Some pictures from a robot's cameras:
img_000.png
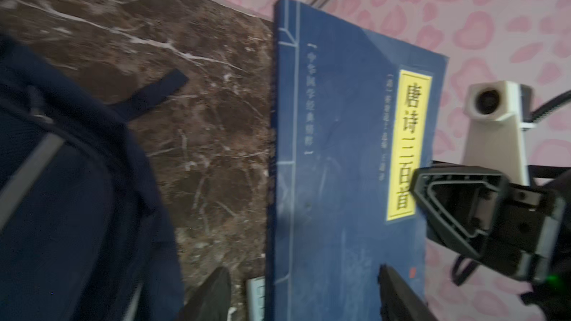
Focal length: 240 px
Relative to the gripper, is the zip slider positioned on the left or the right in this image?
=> left
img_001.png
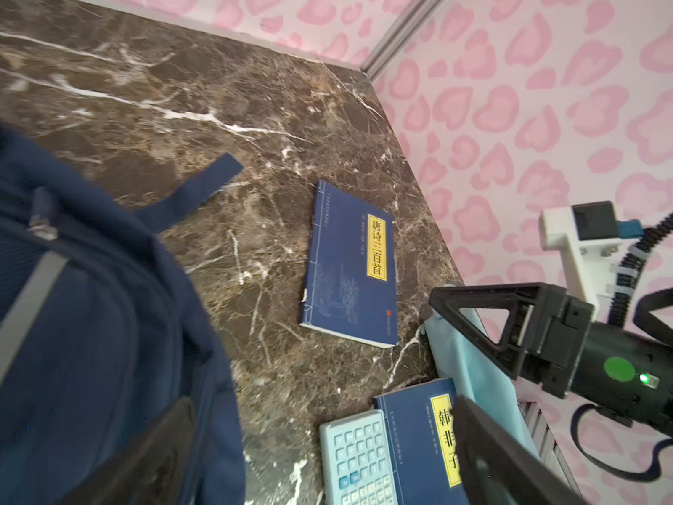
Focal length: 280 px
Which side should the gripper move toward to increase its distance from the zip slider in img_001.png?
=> right
